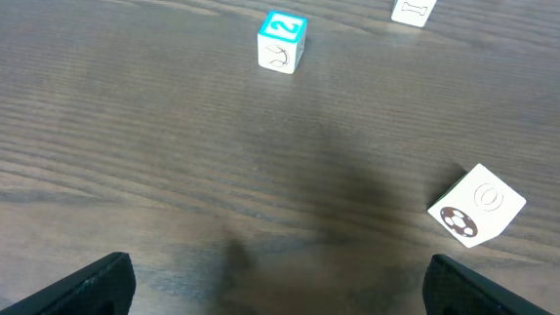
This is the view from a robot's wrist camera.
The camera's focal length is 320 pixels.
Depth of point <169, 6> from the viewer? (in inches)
11.1 inches.
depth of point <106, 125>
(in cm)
Its depth is about 21.8 centimeters.
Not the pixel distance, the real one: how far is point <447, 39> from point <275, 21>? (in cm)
Around 15.5 centimeters.
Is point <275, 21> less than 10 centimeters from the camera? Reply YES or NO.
NO
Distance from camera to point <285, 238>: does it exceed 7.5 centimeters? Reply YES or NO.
YES
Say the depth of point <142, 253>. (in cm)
Around 17.7 centimeters.
